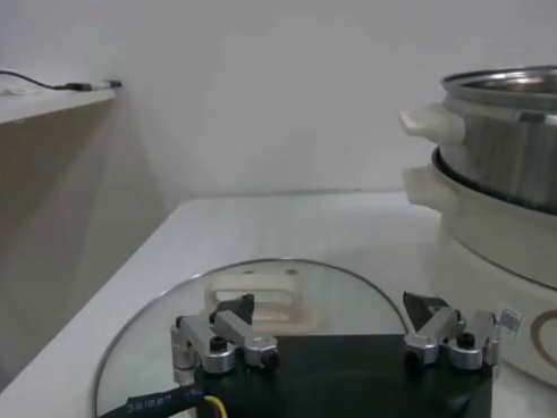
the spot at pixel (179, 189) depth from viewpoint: 29.2 in
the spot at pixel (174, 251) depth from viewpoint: 21.5 in
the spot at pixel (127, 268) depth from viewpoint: 20.3 in
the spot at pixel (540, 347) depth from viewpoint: 10.1 in
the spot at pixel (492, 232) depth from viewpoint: 10.6 in
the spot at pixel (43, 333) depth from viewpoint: 37.1 in
